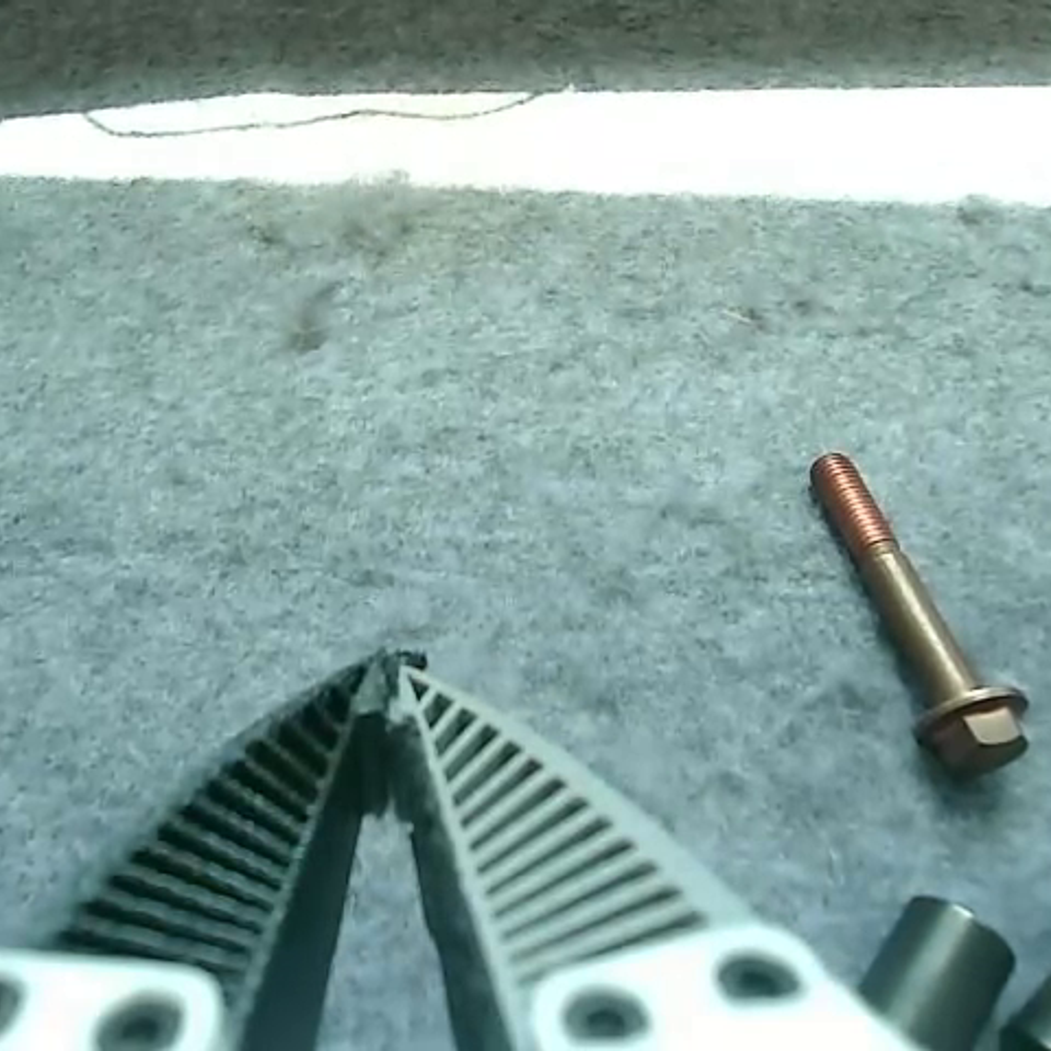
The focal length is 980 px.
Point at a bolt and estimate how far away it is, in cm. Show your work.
Position in the image: (907, 616)
Edge pixels: (821, 513), (1005, 763)
Size in pixels = √((1005 − 821)² + (763 − 513)²) = 310 px
Physical size ≈ 6.7 cm
Depth = focal length × physical size / size in pixels = 980 × 6.7 / 310 = 21.2 cm
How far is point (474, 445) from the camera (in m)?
0.245
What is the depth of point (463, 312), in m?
0.273
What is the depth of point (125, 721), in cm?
20.9
